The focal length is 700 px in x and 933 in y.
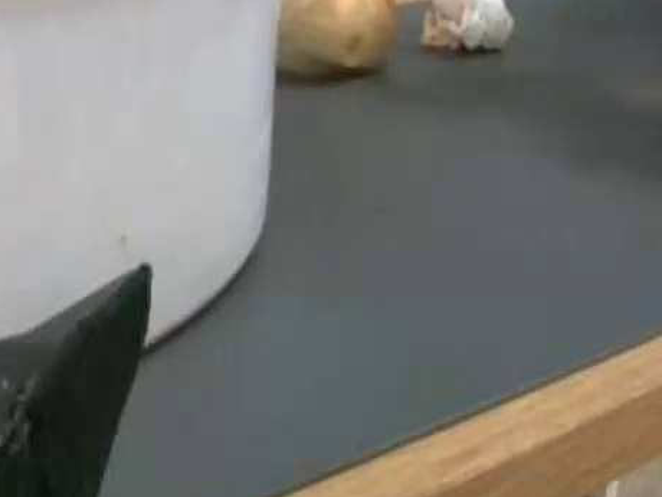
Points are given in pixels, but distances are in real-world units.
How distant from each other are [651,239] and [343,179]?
12.3cm

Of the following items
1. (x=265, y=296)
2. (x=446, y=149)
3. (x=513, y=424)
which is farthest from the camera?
(x=446, y=149)

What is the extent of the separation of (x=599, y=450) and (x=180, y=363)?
120 mm

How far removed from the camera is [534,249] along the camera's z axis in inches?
9.71

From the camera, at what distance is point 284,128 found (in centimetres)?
34.6

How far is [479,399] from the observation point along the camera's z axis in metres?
0.19

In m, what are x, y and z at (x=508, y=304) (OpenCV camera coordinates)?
(0.057, 0.013, 0.220)

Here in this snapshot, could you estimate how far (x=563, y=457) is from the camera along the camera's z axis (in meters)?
0.18

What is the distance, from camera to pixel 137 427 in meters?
0.18

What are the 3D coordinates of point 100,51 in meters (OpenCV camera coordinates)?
(-0.052, -0.033, 0.162)

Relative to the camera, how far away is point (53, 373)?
0.310 feet

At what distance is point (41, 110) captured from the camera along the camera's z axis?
15.8 cm

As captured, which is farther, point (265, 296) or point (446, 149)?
point (446, 149)

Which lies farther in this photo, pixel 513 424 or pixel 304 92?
pixel 304 92

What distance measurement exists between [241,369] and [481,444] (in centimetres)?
7.0

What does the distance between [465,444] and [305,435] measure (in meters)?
0.04

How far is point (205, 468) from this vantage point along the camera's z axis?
16.9cm

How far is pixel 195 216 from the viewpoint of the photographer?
0.677ft

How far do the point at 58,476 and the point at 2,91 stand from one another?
8.1cm

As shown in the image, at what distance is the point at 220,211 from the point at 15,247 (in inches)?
2.52

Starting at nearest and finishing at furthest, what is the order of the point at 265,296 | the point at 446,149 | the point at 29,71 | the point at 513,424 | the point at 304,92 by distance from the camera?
the point at 29,71
the point at 513,424
the point at 265,296
the point at 446,149
the point at 304,92

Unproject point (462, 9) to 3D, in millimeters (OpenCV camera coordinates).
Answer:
(82, -110, 435)
